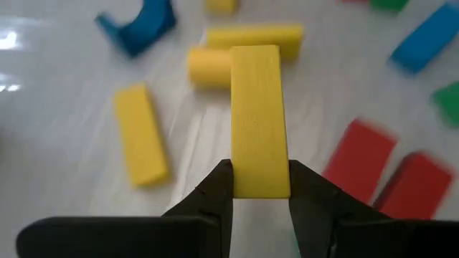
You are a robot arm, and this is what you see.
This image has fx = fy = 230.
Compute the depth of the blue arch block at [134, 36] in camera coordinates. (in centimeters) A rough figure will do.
Depth: 20 cm.
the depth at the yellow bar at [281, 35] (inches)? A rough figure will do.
Maybe 7 in.
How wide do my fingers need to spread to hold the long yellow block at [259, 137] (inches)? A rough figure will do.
Best guess: 1 in.
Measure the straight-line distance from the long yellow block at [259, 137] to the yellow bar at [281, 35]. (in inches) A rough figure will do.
They're about 4 in apart.
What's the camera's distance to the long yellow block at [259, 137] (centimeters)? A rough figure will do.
It's about 10 cm away.
